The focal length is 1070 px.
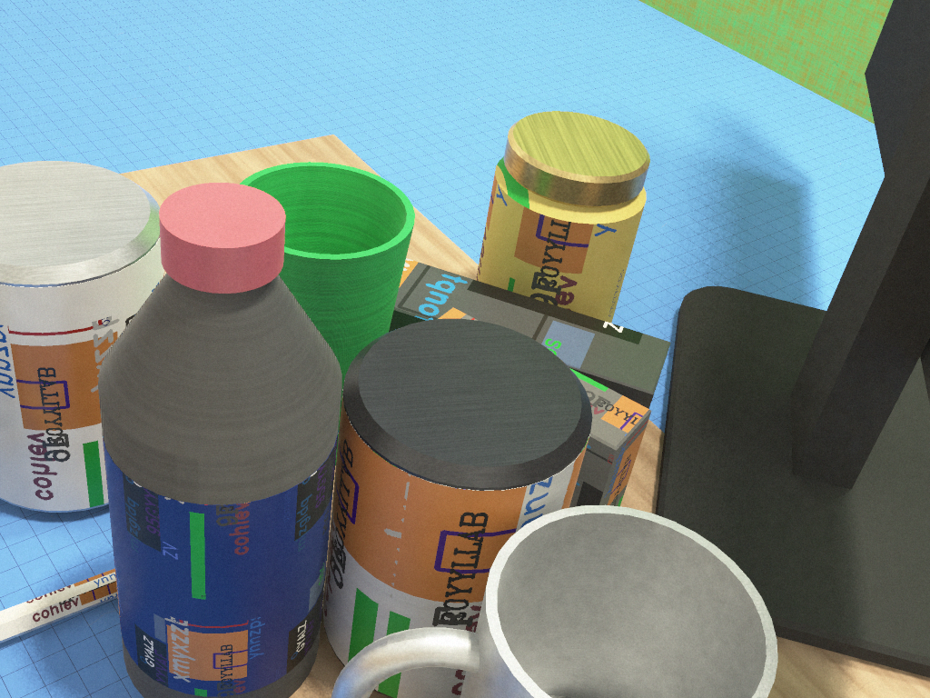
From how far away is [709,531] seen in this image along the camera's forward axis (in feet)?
1.378

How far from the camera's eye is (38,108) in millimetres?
633

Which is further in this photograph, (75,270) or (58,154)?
(58,154)

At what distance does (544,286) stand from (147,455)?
0.238 meters

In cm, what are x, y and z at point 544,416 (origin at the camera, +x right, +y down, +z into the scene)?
(2.3, 1.9, 30.6)

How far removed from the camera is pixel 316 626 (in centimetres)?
34.5

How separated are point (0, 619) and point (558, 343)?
9.07 inches

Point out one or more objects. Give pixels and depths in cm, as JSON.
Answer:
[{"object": "can", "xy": [441, 480], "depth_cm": 28.6}]

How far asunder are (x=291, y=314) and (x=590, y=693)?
170mm

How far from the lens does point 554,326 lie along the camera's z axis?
45.0 centimetres

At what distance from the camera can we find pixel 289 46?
2.467ft

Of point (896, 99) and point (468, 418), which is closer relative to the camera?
point (468, 418)

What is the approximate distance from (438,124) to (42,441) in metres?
0.390

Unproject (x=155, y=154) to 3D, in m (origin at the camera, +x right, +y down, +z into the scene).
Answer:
(-0.177, -0.112, 0.611)

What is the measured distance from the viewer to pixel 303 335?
0.915ft

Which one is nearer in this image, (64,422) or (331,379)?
(331,379)

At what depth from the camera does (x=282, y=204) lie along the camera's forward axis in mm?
406

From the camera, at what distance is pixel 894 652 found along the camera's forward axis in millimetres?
386
